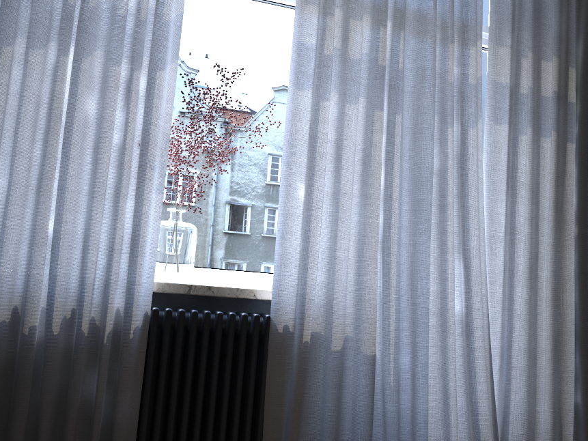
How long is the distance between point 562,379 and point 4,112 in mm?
2389

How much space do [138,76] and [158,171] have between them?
34 cm

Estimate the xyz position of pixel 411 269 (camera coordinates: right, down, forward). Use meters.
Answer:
(0.47, 0.20, 2.40)

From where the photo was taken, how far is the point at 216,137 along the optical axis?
265 cm

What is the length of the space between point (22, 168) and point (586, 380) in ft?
7.78

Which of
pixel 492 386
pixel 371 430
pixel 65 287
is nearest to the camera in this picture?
pixel 65 287

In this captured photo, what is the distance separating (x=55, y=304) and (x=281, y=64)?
145cm

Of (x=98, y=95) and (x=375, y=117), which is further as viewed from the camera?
(x=375, y=117)

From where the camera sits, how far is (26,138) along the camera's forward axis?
2036mm

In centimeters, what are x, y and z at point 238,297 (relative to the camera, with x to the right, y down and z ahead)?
(-21, 30, 234)

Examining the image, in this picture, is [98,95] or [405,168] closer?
[98,95]

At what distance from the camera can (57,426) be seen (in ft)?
6.61

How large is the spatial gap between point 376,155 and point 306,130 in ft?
0.96

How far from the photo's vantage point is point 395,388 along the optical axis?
229cm

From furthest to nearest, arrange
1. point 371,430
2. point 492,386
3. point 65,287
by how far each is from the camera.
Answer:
point 492,386
point 371,430
point 65,287

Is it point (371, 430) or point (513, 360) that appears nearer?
point (371, 430)

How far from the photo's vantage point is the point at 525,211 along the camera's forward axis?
103 inches

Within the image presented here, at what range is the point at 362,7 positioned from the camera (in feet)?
8.01

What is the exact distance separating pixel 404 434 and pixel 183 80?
172 centimetres

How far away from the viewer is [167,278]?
7.55 feet

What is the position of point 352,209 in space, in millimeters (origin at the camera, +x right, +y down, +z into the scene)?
(229, -44, 2380)

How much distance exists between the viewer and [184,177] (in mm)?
2364

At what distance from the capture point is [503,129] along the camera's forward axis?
2607 mm
